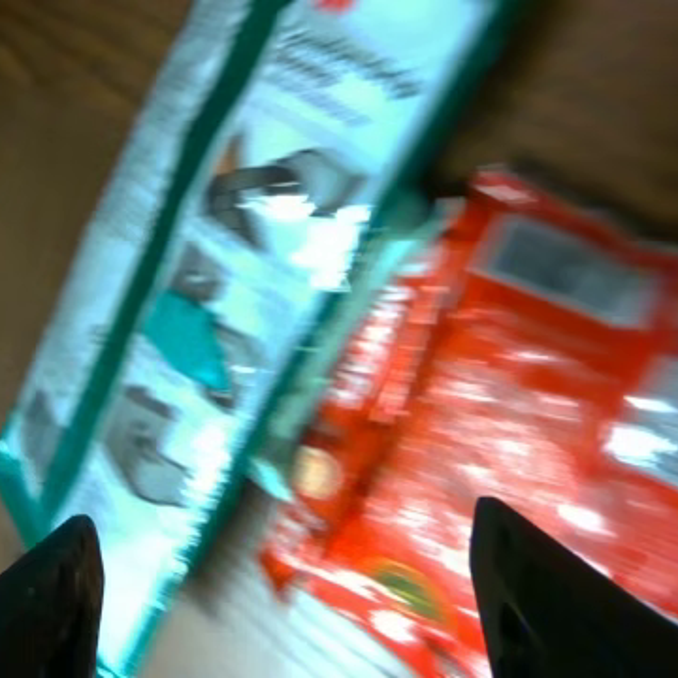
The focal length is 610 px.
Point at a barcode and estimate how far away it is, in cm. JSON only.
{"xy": [547, 262], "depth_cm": 16.5}
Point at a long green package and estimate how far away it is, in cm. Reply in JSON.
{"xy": [311, 87], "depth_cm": 17.2}
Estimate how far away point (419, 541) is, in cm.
18.7
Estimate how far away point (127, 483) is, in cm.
21.4
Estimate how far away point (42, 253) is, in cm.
28.4
